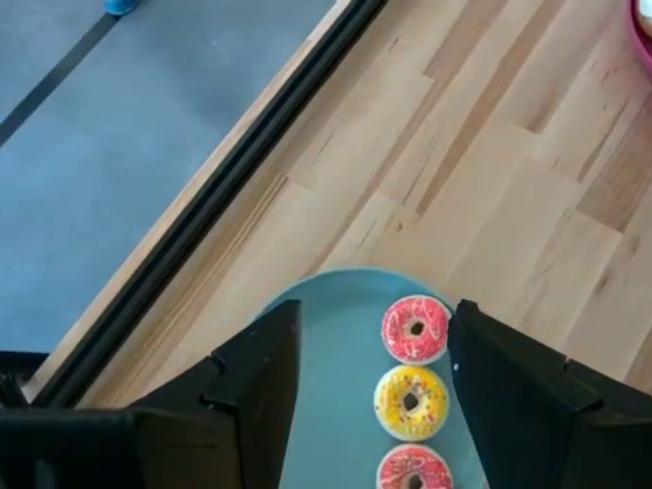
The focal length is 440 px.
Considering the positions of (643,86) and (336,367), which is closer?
(336,367)

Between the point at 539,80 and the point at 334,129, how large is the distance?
18.1 centimetres

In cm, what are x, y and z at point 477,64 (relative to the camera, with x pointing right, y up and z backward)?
(13.4, 15.9, -38.3)

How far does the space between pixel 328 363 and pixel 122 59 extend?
163.4cm

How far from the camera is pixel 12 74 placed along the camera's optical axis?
5.324 feet

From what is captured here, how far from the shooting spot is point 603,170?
13.29 inches

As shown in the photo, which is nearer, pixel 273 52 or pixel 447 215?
pixel 447 215

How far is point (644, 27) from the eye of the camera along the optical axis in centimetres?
35.2

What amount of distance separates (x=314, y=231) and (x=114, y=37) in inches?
64.97

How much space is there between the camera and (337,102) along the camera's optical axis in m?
0.390

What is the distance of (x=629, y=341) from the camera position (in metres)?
0.297

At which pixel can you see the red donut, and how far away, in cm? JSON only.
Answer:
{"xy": [416, 328], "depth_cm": 29.9}

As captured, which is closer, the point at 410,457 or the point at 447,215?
the point at 410,457

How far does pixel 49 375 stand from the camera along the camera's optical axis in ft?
1.087

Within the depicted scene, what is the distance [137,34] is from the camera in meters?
1.609

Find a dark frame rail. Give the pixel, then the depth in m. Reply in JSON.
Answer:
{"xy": [219, 188], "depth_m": 0.360}

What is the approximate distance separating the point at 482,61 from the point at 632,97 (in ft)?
0.412

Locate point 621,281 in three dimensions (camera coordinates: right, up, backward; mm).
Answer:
(215, -27, -310)

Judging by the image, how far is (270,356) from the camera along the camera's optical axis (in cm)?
7.4
